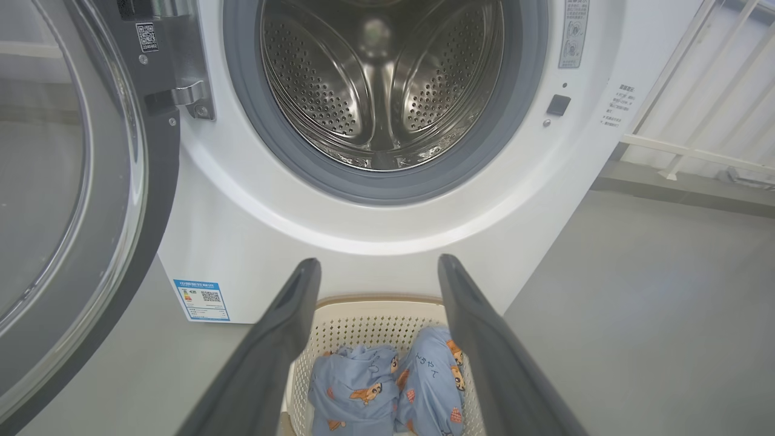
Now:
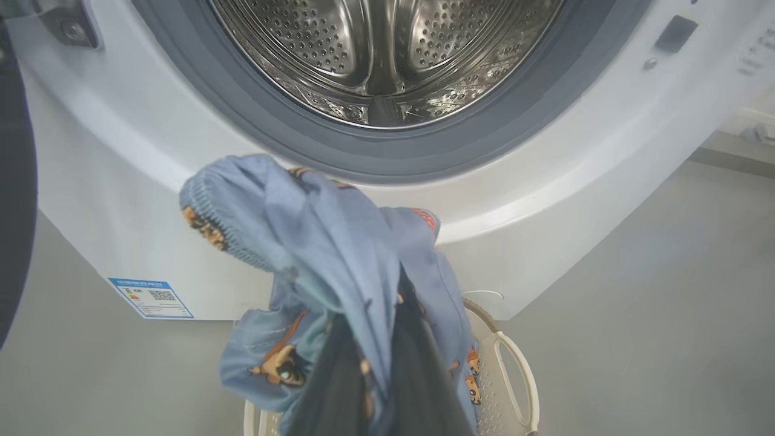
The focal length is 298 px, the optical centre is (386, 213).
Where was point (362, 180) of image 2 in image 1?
[366, 202]
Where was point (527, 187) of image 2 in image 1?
[482, 208]
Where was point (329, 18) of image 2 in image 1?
[342, 96]
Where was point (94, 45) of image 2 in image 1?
[212, 118]
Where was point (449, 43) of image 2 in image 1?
[433, 112]
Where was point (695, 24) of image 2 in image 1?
[569, 98]
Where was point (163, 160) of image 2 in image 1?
[238, 189]
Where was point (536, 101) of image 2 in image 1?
[477, 149]
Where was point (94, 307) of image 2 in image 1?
[148, 315]
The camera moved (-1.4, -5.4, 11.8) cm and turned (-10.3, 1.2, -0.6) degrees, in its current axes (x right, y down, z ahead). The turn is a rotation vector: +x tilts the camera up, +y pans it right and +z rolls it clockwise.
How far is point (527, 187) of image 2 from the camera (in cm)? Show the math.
In image 1: (482, 208)
Lens distortion: small
Without the rotation = (482, 208) rotated by (10.3, -1.2, 0.6) degrees = (477, 155)
Shift in x = 477 − 527 = -50 px
Pixels from centre = 477 − 386 = 91 px
Depth = (focal length × move right − pixels from centre × move ahead) / shift = (298 × (-1.4) − 91 × 11.8) / (-50) = (-417.2 − 1073.8) / (-50) = -1491 / (-50) = 29.8 cm
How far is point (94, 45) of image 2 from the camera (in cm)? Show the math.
In image 1: (212, 118)
Lens distortion: too large to triangulate
Depth by eye ≈ 16.4 cm
